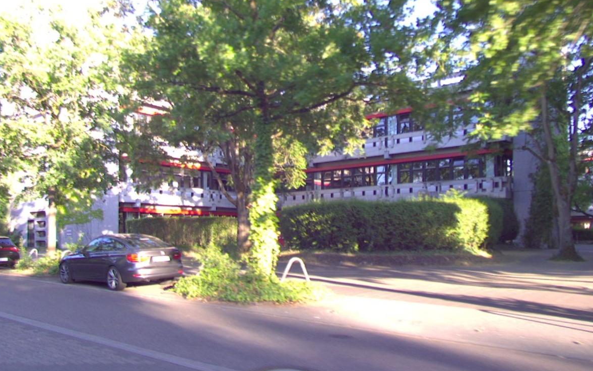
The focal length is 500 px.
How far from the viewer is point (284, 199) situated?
5167cm

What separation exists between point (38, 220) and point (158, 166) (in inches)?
967

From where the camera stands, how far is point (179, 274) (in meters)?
13.6

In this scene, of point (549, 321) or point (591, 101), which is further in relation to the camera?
point (591, 101)

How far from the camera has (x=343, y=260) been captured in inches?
780

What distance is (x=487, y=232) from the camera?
2112cm

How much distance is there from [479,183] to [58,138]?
30.5 m

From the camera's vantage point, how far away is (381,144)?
147 feet

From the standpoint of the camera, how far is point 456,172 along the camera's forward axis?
4229 cm

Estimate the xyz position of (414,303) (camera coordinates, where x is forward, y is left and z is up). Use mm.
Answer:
(10360, -2454, -2382)

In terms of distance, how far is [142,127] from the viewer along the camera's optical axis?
25045 mm

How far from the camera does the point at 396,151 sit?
43.9m

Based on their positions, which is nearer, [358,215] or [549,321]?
[549,321]

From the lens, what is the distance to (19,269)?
18.6m

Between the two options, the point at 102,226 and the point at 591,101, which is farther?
the point at 102,226

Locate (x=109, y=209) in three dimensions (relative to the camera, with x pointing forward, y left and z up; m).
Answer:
(39.93, 15.04, -1.92)

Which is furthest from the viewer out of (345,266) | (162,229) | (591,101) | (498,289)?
(162,229)

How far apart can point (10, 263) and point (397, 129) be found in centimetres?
3334

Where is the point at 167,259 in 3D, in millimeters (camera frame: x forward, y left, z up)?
(13561, 3546, -1965)

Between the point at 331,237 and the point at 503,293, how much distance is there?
9393 millimetres

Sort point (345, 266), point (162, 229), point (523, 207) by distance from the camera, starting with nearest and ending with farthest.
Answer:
point (345, 266) → point (162, 229) → point (523, 207)

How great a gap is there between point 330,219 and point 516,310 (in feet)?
37.6

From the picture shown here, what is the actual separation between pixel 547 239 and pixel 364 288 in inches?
1134
